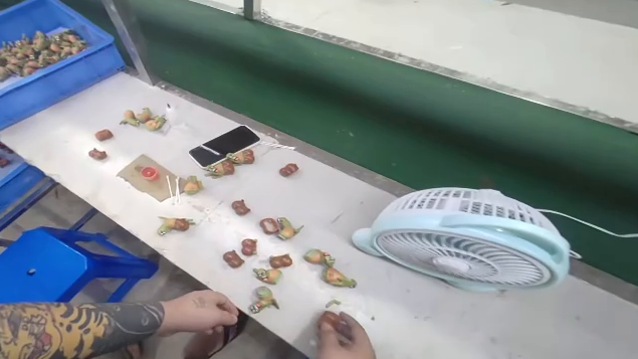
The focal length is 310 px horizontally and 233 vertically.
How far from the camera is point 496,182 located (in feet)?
2.56

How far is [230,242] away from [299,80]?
52.8 cm

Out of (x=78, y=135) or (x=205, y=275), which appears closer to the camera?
(x=205, y=275)

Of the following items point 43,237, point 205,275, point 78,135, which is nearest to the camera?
point 205,275

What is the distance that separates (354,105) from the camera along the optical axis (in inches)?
30.56

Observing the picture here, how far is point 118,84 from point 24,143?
317 mm

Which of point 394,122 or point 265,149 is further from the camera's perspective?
point 394,122

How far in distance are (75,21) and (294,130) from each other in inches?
29.95

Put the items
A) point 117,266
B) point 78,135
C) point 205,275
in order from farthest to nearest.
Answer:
point 117,266
point 78,135
point 205,275

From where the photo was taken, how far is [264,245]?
599 millimetres

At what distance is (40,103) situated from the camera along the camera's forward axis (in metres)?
0.64

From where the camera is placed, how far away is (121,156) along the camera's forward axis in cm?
62.6

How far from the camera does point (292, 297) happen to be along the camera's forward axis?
0.57m

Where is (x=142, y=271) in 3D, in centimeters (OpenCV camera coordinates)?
(-69.3, 50.0, 112.5)

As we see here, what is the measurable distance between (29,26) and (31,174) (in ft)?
1.99

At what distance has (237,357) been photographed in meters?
1.11

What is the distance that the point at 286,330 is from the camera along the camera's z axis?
534 mm

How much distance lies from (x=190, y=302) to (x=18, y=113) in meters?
0.76

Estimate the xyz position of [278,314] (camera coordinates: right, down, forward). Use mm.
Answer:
(-69, 303, 546)

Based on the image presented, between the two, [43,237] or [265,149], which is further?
[43,237]

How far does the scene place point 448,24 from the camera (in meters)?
1.02

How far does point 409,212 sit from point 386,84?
456 millimetres

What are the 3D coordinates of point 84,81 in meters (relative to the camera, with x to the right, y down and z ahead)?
(-0.600, -0.349, 0.681)
